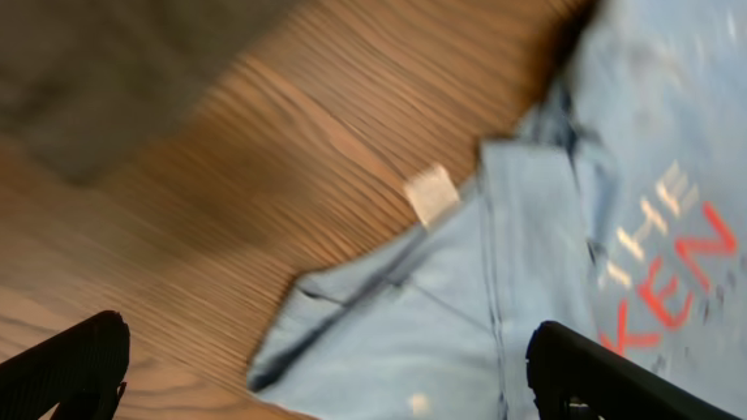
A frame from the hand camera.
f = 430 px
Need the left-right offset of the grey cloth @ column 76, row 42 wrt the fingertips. 7.2 centimetres left
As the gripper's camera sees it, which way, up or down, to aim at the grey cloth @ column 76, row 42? up
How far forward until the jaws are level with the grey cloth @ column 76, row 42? 5.4 centimetres
